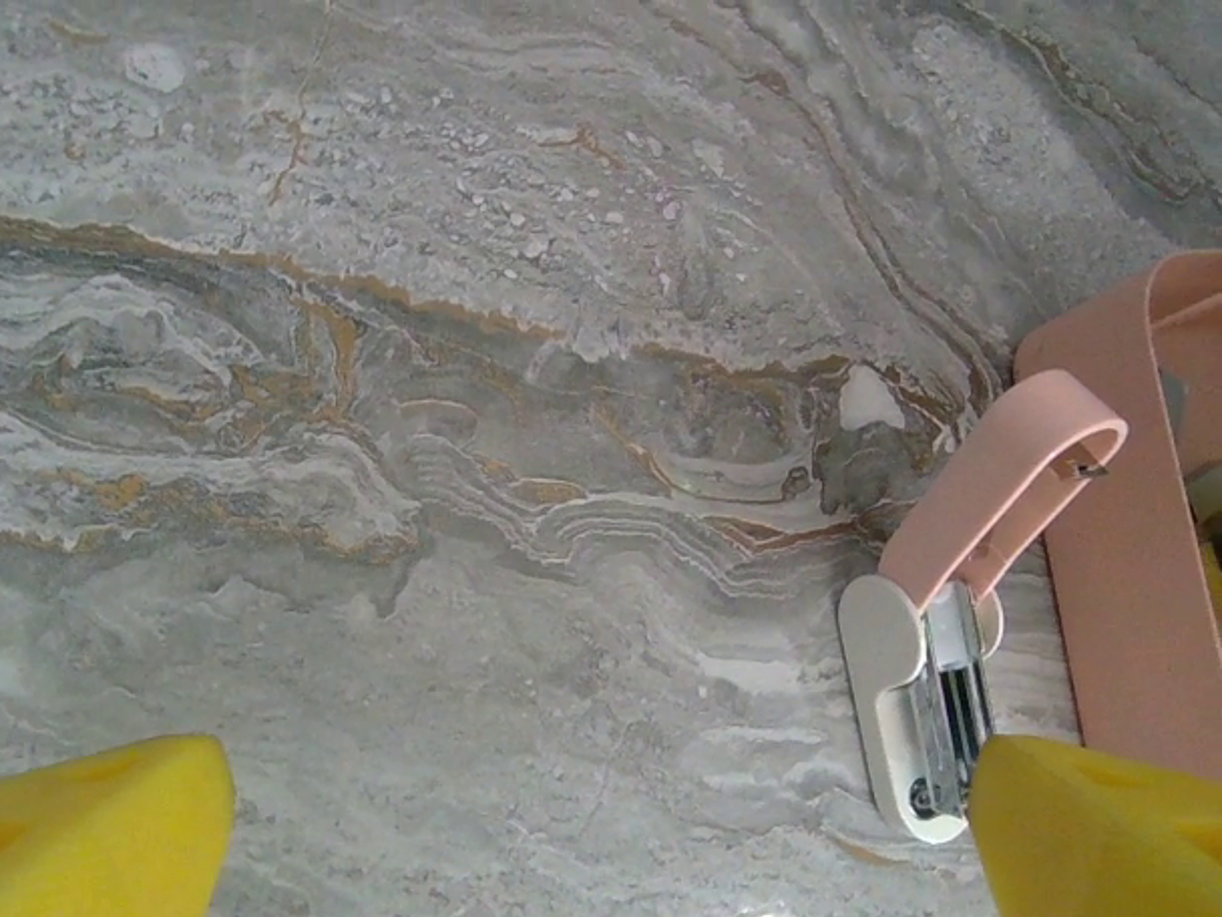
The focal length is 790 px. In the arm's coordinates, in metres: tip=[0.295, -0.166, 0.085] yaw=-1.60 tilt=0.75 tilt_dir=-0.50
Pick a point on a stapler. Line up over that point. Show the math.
Stapler: at (925, 692)
Going straight down, the gripper lands at: (463, 727)
Gap right in the picture ≈ 0.102 m
Gap up in the picture ≈ 0.006 m
Picture right, in the arm's axes = (cos(yaw), sin(yaw)) = (cos(-1.60), sin(-1.60)) = (-0.029, -1.000)
Picture up, in the arm's axes = (-sin(yaw), cos(yaw)) = (1.000, -0.029)
Move = gap right × picture right + gap up × picture up = 0.102 × (-0.029, -1.000) + 0.006 × (1.000, -0.029) = (0.003, -0.102) m
New position = tip + move = (0.295, -0.166) + (0.003, -0.102) = (0.298, -0.268) m
Distance to move = √(0.003² + (-0.102)²) = 0.102 m
Already lined up (within 0.02 m)? 0.102 ≥ 0.02, so no
